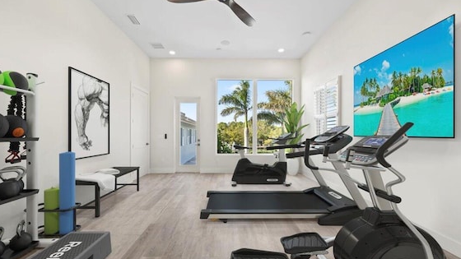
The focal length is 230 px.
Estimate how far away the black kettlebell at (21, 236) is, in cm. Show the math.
Endpoints: (25, 220), (10, 249)
True span ≈ 28.0 cm
Span in pixels = √((25 - 10)² + (249 - 220)²) = 33 px
Depth = focal length × true span / span in pixels = 230 × 28.0 / 33 = 195.2 cm
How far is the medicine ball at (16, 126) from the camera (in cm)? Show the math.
Endpoints: (16, 115), (16, 138)
True span ≈ 19.2 cm
Span in pixels = 138 - 115 = 23 px
Depth = focal length × true span / span in pixels = 230 × 19.2 / 23 = 192.0 cm
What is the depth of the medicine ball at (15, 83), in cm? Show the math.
Endpoints: (3, 83), (28, 83)
True span ≈ 21.0 cm
Span in pixels = 28 - 3 = 25 px
Depth = focal length × true span / span in pixels = 230 × 21.0 / 25 = 193.2 cm
